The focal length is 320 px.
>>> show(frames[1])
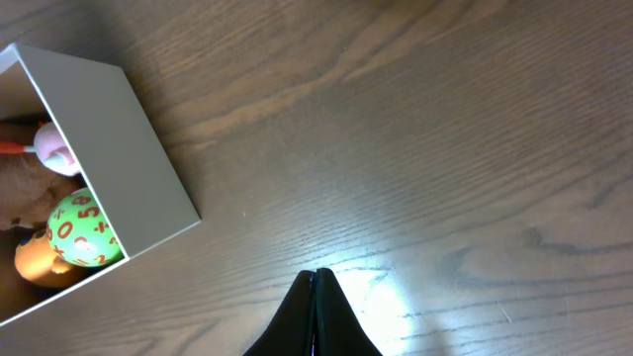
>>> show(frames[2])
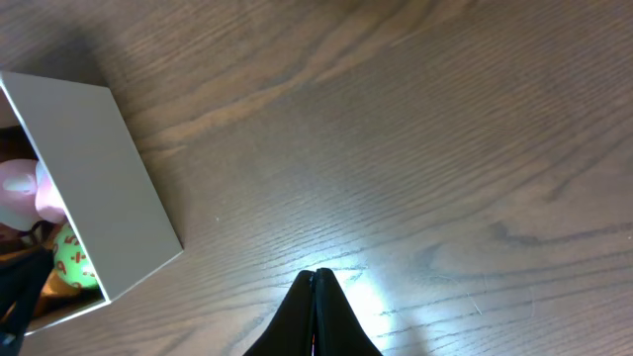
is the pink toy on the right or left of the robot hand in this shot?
Left
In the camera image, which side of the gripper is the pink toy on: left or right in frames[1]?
Left
